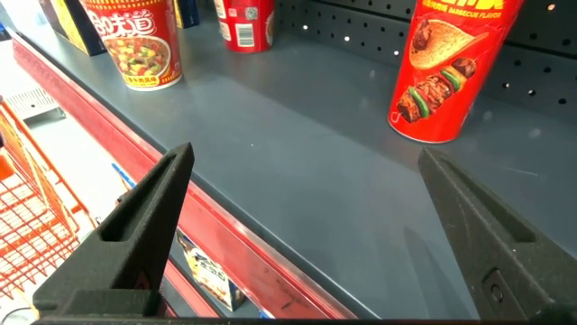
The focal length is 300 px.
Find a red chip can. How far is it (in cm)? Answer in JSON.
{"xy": [245, 14], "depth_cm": 34.0}
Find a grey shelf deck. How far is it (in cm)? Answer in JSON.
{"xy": [305, 166], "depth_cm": 22.5}
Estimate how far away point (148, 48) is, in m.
0.28
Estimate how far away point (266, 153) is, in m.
0.24
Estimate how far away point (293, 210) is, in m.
0.20
